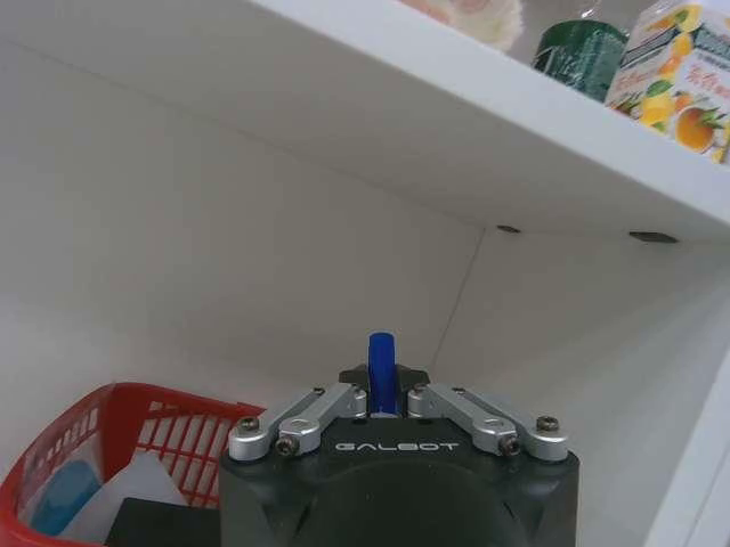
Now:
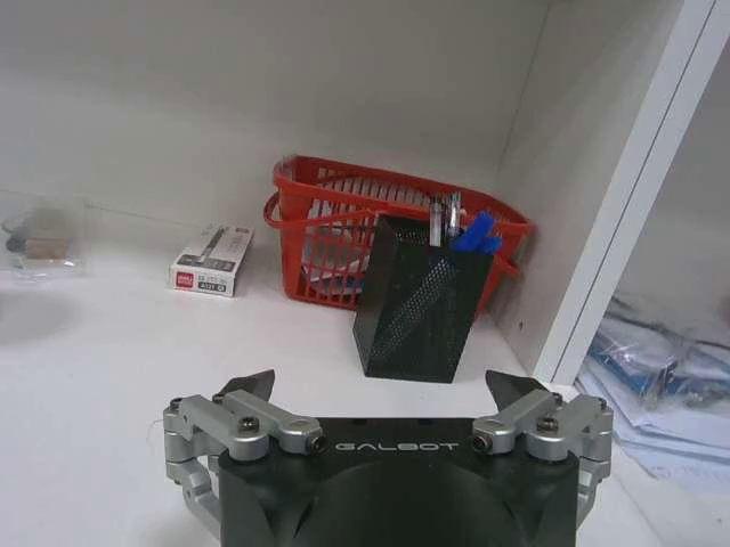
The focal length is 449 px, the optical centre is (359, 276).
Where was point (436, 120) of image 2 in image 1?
[333, 348]
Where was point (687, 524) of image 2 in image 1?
out of view
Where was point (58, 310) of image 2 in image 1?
out of view
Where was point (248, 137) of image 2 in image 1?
[46, 341]
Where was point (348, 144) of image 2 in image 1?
[204, 366]
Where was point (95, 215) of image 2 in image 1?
out of view
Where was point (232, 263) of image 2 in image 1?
out of view
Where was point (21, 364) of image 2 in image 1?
out of view
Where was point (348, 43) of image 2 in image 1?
[221, 236]
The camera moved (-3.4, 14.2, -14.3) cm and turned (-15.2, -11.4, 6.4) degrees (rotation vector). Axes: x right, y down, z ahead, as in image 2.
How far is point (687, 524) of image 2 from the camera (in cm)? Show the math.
Same point in image 1: out of view, so can't triangulate
Estimated depth ≈ 26.2 cm
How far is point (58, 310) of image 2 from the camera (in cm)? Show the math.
Same point in image 1: out of view, so can't triangulate
Estimated depth ≈ 33.6 cm
